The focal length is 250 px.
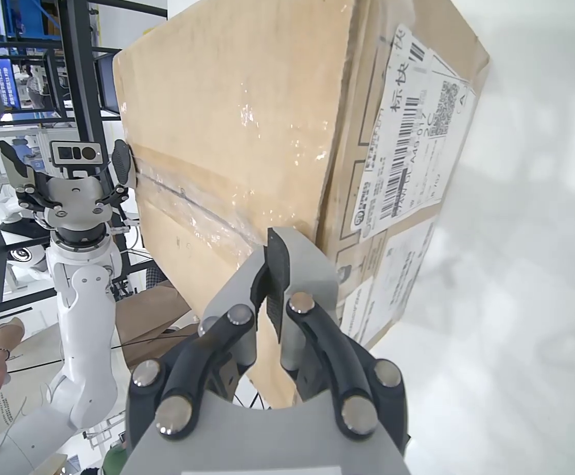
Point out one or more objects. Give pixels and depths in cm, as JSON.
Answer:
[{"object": "white shipping label", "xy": [408, 142], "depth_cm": 12.6}]

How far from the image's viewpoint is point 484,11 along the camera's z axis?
0.154 m

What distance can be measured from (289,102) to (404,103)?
0.053 m

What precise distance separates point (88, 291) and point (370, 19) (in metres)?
0.484

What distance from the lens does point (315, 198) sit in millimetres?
98

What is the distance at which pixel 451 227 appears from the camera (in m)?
0.208

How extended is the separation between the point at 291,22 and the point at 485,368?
287 millimetres

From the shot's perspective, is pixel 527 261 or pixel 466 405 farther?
pixel 466 405

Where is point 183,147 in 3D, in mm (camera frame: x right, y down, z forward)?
(-75, -63, 173)

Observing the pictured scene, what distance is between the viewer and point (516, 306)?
0.188m

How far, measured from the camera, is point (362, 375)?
0.212 ft

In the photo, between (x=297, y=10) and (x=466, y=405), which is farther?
(x=466, y=405)

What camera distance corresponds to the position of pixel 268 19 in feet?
0.296

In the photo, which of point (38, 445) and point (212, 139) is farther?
point (38, 445)

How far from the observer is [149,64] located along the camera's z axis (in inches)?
7.10

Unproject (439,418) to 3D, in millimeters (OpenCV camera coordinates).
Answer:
(158, 189, 257)

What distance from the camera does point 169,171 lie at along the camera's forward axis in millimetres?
204

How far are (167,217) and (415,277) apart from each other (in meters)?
0.246
